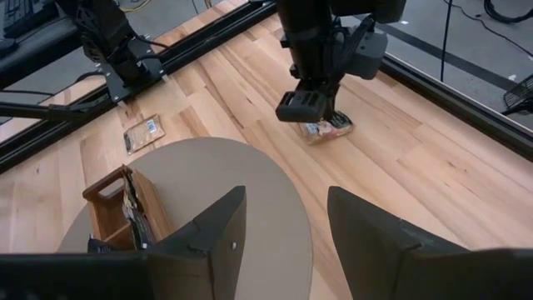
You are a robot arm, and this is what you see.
end effector lateral offset to the sachet at pixel (337, 130): 9.7 centimeters to the right
gripper approach distance the sachet at pixel (337, 130): 28.5 centimeters
